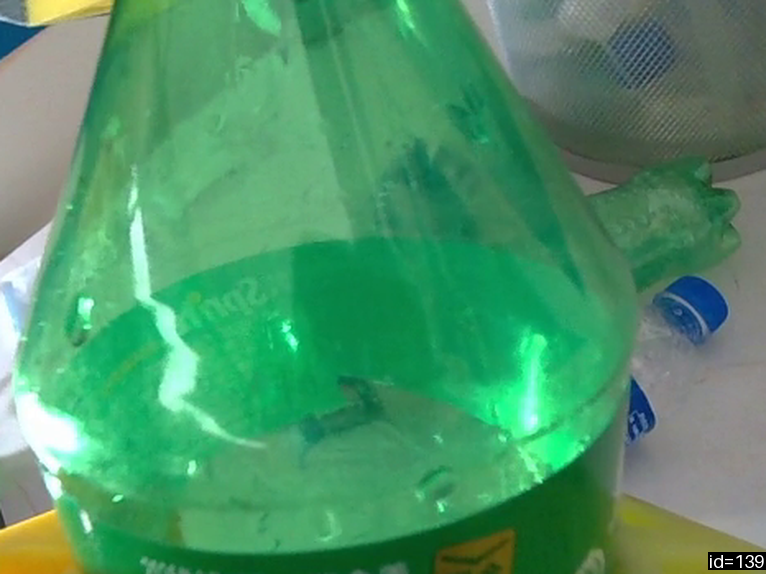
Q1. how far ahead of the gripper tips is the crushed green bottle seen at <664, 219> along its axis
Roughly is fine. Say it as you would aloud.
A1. twenty-four centimetres

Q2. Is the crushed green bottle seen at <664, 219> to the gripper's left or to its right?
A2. right

